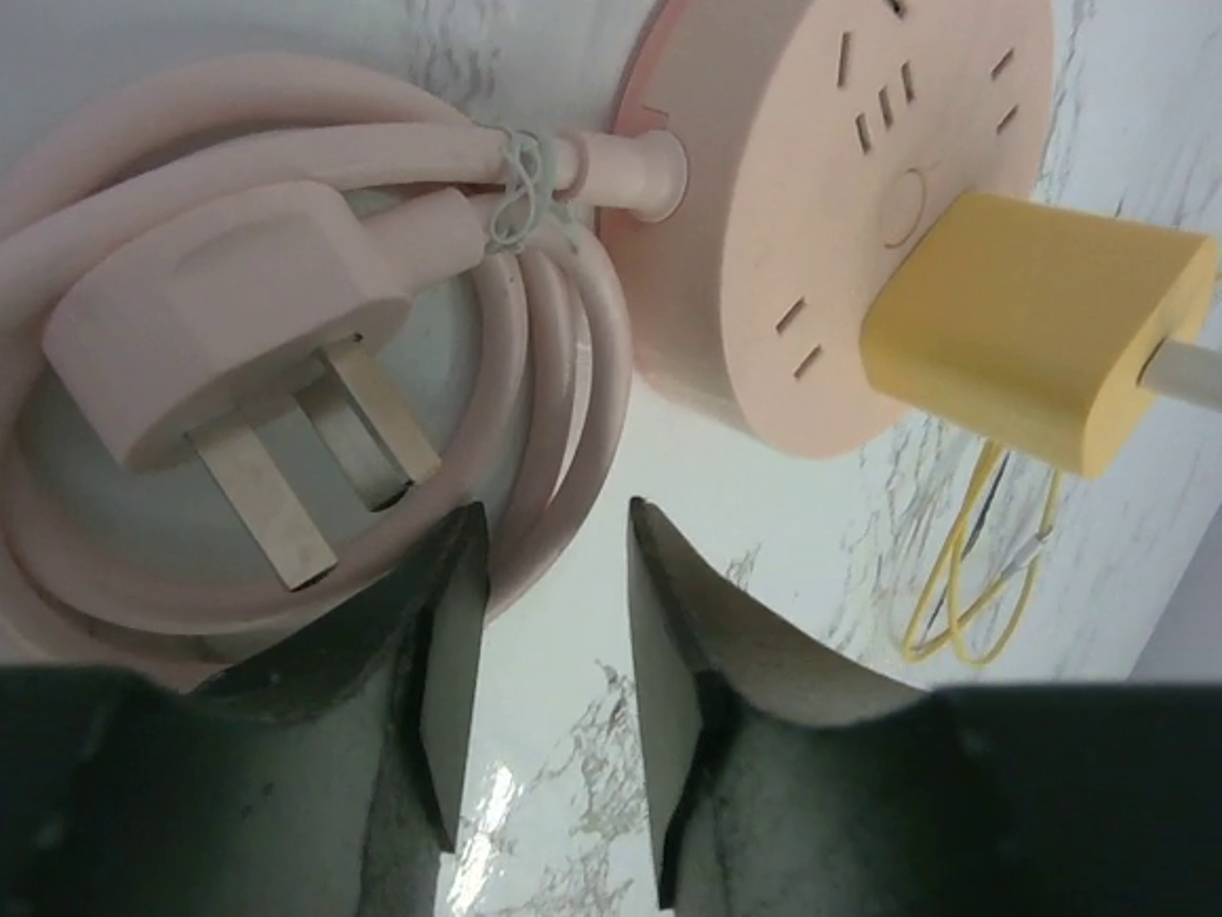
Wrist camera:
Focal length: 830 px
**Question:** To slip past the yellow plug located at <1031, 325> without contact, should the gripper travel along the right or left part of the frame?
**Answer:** Left.

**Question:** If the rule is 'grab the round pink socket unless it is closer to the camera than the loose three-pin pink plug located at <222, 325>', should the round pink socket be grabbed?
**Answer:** Yes.

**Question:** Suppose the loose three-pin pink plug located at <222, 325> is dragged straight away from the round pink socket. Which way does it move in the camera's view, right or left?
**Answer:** Left.

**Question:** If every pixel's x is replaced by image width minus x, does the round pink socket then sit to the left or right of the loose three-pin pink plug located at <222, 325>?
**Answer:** Left.

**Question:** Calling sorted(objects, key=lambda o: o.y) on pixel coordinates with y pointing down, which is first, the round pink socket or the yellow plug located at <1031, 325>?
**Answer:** The round pink socket.

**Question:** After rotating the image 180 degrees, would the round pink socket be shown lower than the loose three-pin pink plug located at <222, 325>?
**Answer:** Yes.

